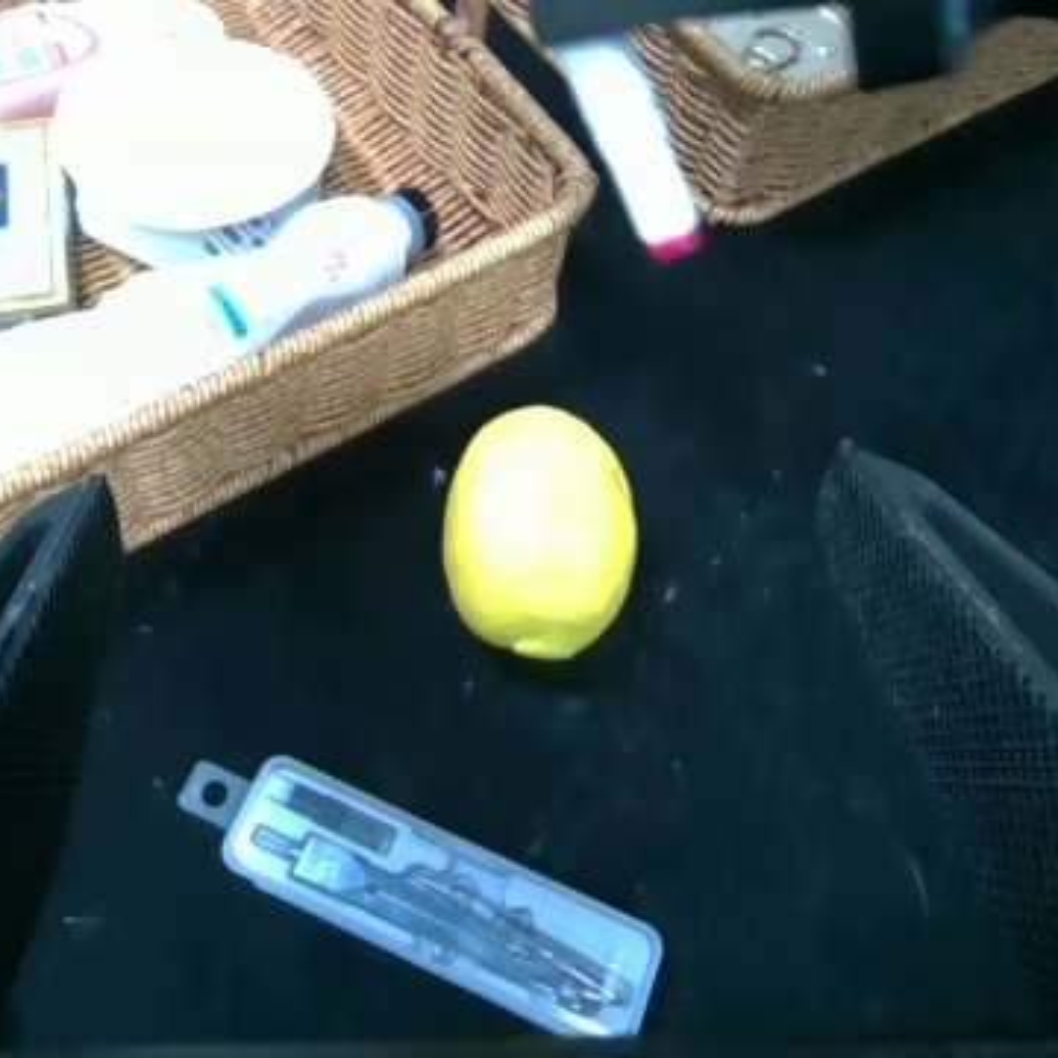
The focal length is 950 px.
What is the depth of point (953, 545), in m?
0.100
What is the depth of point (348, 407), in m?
0.336
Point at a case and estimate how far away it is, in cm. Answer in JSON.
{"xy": [424, 897], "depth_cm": 27.0}
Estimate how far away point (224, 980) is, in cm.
26.8
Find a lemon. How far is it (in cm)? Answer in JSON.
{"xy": [542, 530], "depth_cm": 27.8}
